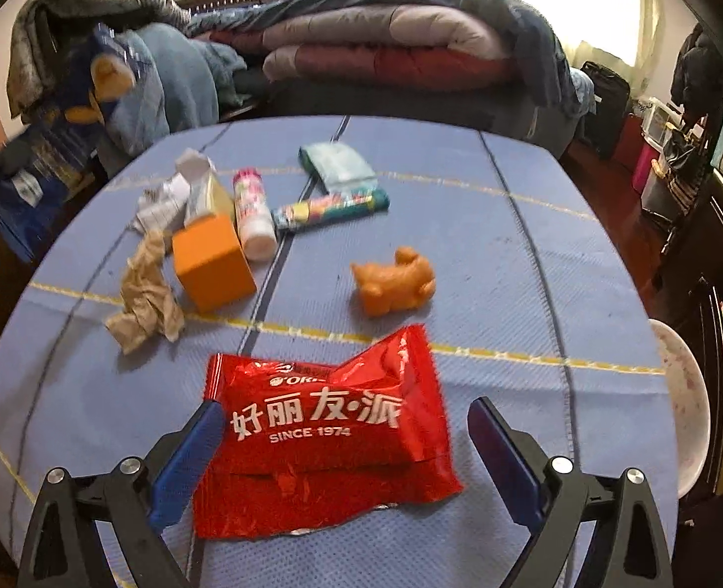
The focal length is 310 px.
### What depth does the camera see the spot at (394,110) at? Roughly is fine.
462 mm

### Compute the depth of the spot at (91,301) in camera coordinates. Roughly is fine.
161 mm

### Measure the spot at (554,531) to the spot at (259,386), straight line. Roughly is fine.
107 mm

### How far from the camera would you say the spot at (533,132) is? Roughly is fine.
405 mm

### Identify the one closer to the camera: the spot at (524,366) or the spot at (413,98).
the spot at (524,366)

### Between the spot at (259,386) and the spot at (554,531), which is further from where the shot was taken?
the spot at (259,386)

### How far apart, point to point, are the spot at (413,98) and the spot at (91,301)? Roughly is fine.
514 mm

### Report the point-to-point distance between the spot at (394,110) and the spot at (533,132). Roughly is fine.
243 mm

